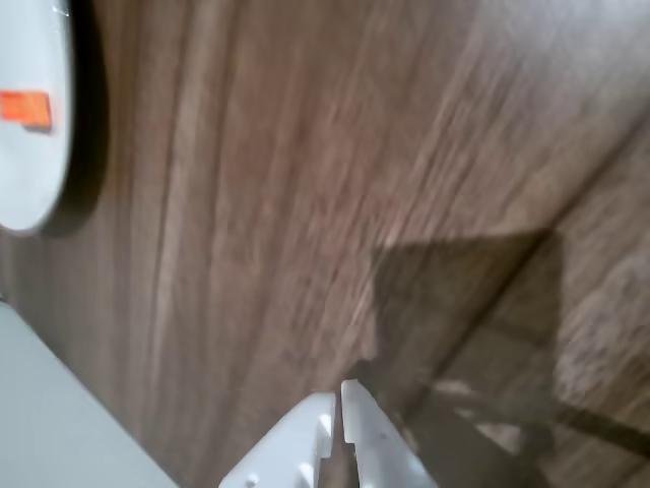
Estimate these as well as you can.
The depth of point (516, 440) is 0.11 m.
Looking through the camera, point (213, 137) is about 0.15 m away.
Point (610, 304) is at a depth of 0.09 m.
